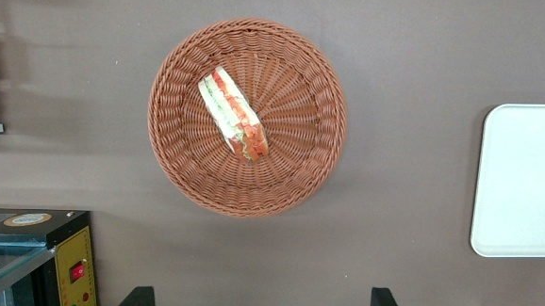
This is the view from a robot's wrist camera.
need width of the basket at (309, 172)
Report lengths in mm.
293 mm
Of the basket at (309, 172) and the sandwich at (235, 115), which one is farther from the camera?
the basket
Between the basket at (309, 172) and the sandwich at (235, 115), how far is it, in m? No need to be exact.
0.16 m
